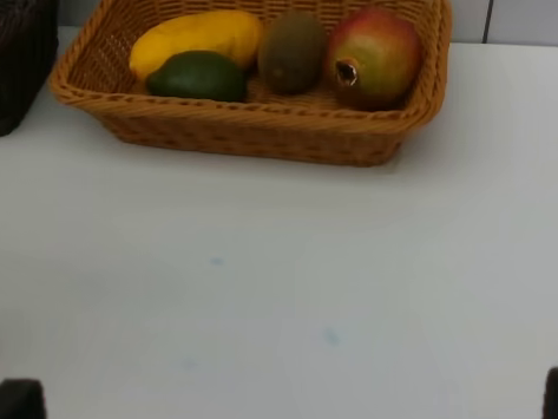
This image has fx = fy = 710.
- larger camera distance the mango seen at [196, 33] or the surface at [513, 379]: the mango seen at [196, 33]
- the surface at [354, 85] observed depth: 56.2 cm
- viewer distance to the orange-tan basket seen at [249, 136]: 54.7 cm
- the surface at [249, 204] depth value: 53.9 cm
